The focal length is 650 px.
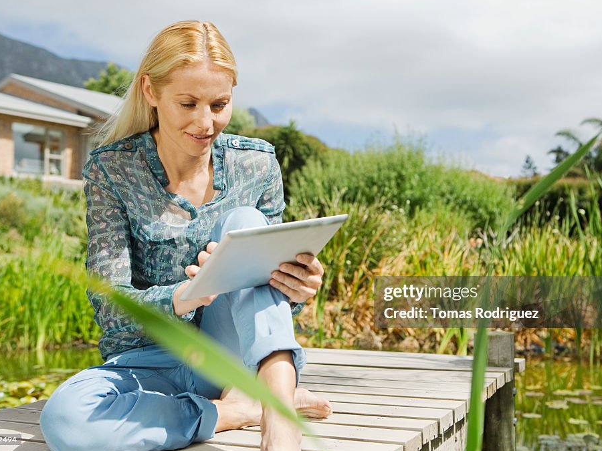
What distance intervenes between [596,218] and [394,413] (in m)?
2.87

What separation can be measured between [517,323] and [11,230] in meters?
10.0

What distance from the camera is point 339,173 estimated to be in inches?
358

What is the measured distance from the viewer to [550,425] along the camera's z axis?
2956 millimetres

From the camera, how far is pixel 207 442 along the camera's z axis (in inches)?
65.2

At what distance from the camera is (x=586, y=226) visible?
462 centimetres

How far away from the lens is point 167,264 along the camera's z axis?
5.87 feet

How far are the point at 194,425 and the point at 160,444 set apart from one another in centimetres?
9

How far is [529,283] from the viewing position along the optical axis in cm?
482

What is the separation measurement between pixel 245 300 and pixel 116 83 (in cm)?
2950

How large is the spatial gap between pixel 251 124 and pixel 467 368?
1015 inches

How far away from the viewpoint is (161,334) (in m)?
0.29

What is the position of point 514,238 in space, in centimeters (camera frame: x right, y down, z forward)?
(186, 12, 560)

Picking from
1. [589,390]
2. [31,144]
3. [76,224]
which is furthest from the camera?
[31,144]

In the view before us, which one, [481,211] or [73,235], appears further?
[73,235]

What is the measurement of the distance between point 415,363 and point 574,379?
1.49 m

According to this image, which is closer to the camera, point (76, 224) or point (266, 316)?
point (266, 316)

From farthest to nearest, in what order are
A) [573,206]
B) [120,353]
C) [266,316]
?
[573,206] > [120,353] > [266,316]

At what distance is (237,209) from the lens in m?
1.63

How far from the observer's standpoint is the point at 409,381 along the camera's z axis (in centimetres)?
253

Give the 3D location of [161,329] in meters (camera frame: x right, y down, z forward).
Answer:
(-0.06, 0.05, 0.29)

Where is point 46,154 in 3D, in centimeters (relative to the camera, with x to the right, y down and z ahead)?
(-729, -205, 1859)
